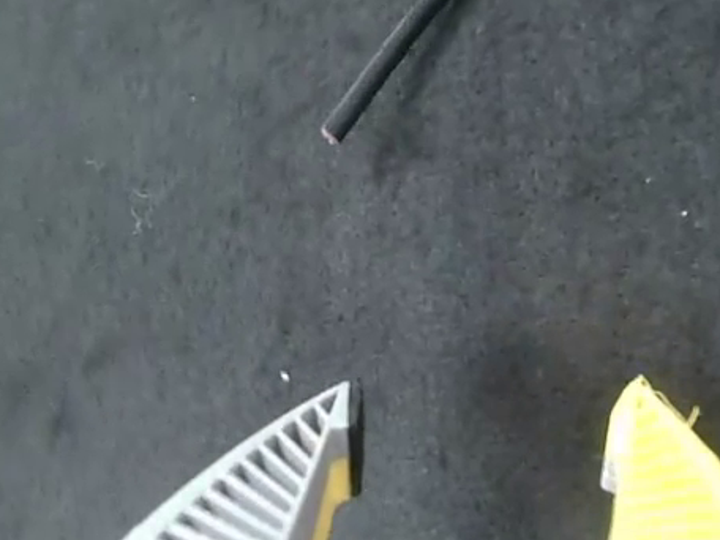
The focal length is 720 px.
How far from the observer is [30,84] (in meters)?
0.226

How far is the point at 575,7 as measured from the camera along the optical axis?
5.99 inches

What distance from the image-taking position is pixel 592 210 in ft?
0.467

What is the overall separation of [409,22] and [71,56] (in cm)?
11.1

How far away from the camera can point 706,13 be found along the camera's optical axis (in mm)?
140

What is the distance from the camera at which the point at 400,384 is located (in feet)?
0.507

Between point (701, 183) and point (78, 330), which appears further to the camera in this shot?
point (78, 330)

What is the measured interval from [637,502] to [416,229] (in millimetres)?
81

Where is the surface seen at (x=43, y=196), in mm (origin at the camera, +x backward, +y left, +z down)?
(-216, 92, -21)

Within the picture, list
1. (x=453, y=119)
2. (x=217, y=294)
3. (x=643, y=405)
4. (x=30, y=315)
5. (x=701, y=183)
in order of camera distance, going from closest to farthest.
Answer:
(x=643, y=405), (x=701, y=183), (x=453, y=119), (x=217, y=294), (x=30, y=315)

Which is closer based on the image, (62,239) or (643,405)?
(643,405)

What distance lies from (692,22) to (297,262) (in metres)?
0.098

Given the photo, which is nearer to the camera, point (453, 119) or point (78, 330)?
point (453, 119)

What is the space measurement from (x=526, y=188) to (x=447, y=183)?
0.018m

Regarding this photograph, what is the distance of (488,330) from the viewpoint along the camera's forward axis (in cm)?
14.8

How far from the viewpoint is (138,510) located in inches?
7.09

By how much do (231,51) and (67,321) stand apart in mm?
86

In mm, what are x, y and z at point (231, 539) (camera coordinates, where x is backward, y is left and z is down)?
(-90, 16, 34)

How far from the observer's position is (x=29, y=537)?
0.194 metres

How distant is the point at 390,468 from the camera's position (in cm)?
15.2

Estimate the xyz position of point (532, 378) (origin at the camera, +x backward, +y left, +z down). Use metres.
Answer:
(-0.142, -0.035, 0.022)

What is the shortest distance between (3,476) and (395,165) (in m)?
0.139

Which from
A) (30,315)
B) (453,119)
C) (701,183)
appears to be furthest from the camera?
(30,315)
